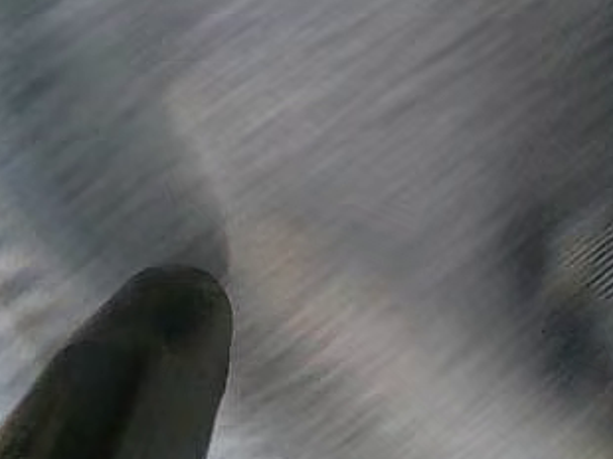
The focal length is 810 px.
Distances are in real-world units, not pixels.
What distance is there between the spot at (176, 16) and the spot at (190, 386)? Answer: 4 centimetres
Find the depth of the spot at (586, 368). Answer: 10 centimetres
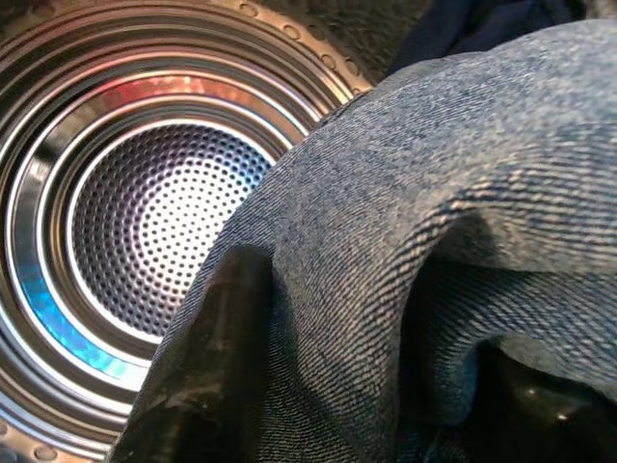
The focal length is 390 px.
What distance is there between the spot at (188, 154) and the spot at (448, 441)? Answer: 52 centimetres
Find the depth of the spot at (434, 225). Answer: 6 centimetres
